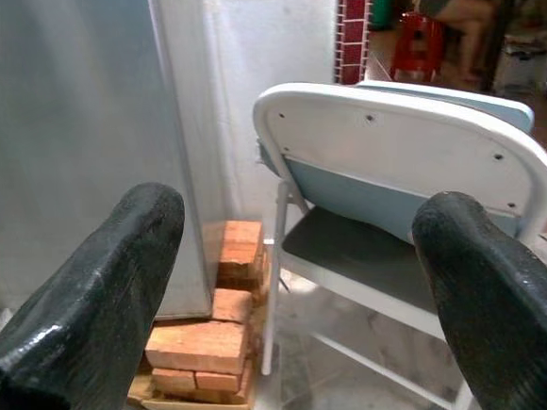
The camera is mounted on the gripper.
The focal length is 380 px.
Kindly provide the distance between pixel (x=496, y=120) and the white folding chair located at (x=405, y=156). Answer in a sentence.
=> That's roughly 11.2 cm.
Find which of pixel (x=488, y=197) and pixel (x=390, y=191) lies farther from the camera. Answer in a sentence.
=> Pixel (x=390, y=191) is further.
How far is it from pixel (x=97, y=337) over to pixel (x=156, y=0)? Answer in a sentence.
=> I get 55.2 cm.
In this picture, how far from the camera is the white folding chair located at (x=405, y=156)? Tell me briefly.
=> Around 48.2 cm.
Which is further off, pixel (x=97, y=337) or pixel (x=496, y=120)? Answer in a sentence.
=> The farther one is pixel (x=496, y=120).
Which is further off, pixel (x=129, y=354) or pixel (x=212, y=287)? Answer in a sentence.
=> Pixel (x=212, y=287) is the farther one.
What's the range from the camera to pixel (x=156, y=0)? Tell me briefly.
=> Somewhere near 50.4 cm.
